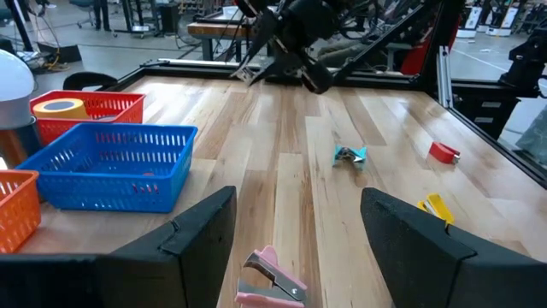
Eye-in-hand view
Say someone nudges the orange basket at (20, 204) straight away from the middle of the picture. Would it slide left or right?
left
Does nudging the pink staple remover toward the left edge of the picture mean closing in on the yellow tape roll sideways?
yes
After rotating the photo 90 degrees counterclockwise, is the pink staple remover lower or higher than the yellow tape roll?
higher
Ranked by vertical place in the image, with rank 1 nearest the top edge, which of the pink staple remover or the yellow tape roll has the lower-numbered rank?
the yellow tape roll
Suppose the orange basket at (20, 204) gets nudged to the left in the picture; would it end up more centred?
no
